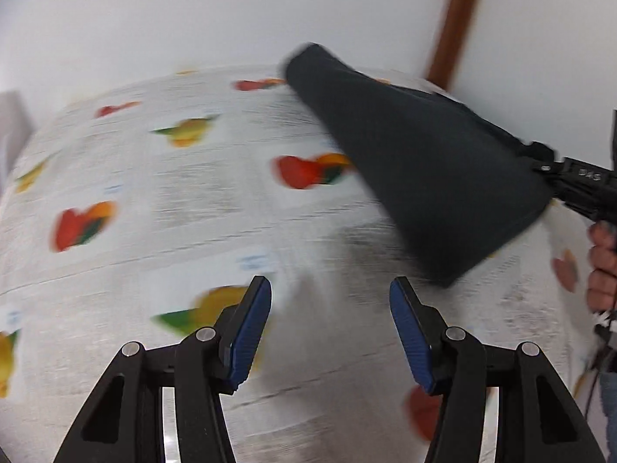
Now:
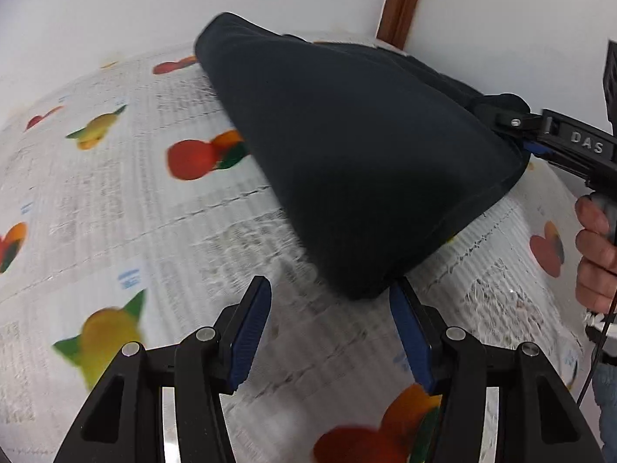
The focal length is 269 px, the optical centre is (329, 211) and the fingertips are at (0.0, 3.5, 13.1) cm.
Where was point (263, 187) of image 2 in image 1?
[367, 202]
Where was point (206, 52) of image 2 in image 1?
[301, 81]
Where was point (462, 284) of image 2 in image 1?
[496, 293]
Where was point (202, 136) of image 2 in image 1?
[301, 154]
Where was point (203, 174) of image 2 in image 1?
[310, 186]
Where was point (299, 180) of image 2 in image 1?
[389, 198]
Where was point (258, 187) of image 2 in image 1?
[363, 202]
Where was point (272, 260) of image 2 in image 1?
[379, 258]
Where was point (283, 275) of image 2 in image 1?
[386, 268]
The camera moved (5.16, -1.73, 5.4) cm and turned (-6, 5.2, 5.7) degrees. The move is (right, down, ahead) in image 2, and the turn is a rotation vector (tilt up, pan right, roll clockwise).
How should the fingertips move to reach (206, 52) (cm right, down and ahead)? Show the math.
Same point in image 1: (301, 81)
Lens distortion: too large to triangulate
Depth by eye ≈ 23.2 cm
Right of the camera ≈ -13.4 cm
Down from the camera ≈ -17.3 cm
Offset = (right, down, depth) − fingertips = (-13.4, -17.3, 23.2) − (0.0, 3.5, 13.1) = (-13.4, -20.8, 10.1) cm
Between the fingers? no
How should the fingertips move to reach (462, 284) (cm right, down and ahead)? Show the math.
Same point in image 1: (496, 293)
Lens distortion: too large to triangulate
Depth by eye ≈ 16.4 cm
Right of the camera ≈ 9.2 cm
Down from the camera ≈ 5.0 cm
Offset = (right, down, depth) − fingertips = (9.2, 5.0, 16.4) − (0.0, 3.5, 13.1) = (9.2, 1.5, 3.3) cm
Between the fingers? no
